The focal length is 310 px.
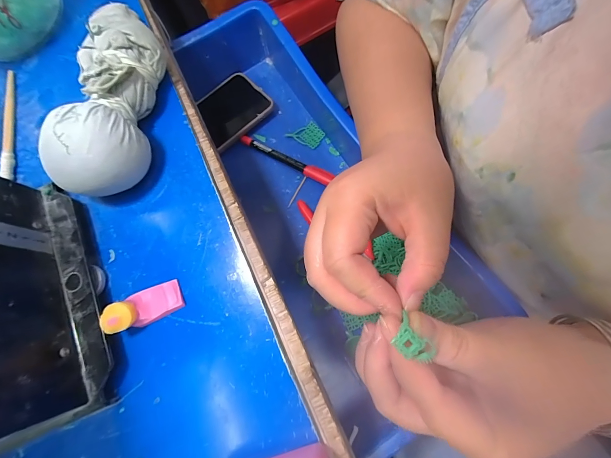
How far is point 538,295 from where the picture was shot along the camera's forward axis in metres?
0.260

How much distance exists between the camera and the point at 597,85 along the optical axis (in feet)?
0.498

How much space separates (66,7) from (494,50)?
35.2cm

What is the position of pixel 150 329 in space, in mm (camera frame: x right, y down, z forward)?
(-102, 66, 203)

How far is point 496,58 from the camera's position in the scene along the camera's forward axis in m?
0.176

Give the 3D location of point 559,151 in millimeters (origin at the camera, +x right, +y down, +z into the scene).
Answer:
(141, -43, 172)

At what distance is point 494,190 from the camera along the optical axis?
211 mm

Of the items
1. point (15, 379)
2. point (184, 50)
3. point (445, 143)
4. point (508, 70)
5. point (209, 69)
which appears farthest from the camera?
point (209, 69)

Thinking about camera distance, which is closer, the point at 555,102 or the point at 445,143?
the point at 555,102

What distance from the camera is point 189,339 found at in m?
0.200

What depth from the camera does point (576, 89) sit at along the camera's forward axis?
0.157 m

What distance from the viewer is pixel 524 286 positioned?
0.262 metres

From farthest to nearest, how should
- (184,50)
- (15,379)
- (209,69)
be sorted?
(209,69) > (184,50) > (15,379)

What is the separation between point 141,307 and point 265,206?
18.5cm

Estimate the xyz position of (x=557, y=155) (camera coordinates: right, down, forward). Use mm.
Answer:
(141, -41, 174)

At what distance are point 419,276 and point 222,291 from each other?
0.407 ft

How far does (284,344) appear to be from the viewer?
194 millimetres

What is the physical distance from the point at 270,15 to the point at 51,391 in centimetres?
38.6

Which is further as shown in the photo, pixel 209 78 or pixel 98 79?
pixel 209 78

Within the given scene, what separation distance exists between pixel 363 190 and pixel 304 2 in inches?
23.97

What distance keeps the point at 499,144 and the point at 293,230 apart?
0.704 ft

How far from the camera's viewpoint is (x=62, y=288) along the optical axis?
0.199 m

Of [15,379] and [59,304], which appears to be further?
[59,304]
